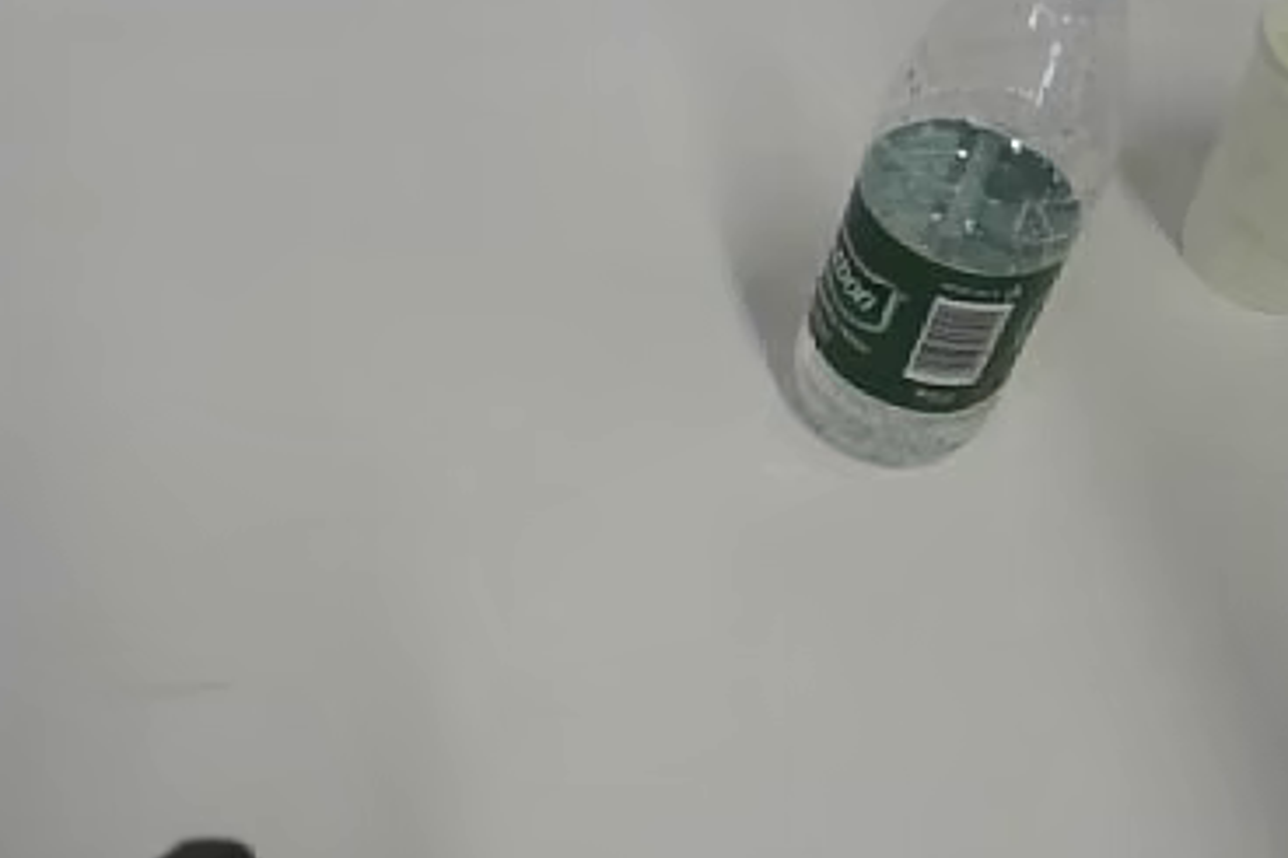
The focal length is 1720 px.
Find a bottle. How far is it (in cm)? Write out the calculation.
Pixel: (988, 159)
Edge pixels: (886, 105), (1086, 205)
Apparent size = √((1086 − 886)² + (205 − 105)²) = 224 px
Physical size ≈ 5.5 cm
Depth = focal length × physical size ÷ apparent size = 1720 × 5.5 ÷ 224 = 42.2 cm
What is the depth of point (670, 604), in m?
0.44
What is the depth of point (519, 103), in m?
0.56
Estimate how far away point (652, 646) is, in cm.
42.7
